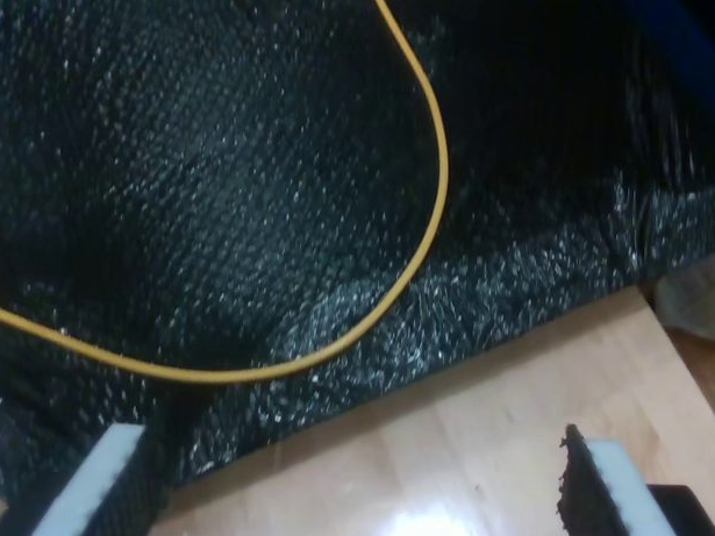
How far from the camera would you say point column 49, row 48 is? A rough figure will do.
51 cm
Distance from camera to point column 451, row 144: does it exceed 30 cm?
yes
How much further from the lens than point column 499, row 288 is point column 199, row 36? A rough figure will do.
8 cm
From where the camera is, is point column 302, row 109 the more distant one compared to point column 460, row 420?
yes
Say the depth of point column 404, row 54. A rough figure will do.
51 cm
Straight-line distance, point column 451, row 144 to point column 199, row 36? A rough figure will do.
20 cm
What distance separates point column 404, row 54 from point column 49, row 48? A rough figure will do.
25 cm
